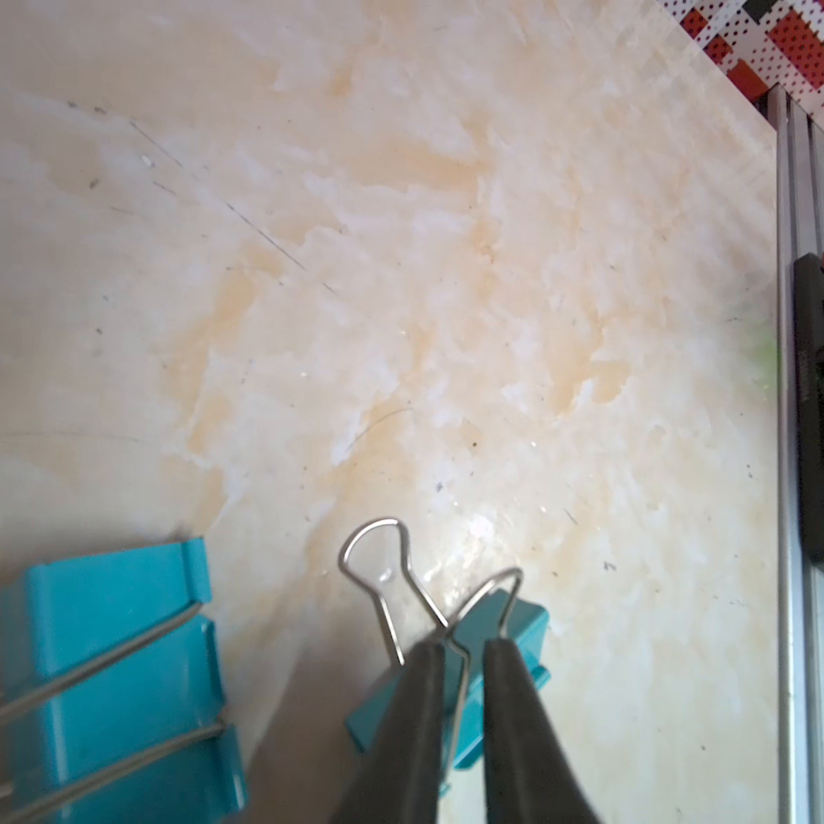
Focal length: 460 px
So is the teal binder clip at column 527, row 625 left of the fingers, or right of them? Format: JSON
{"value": "right"}
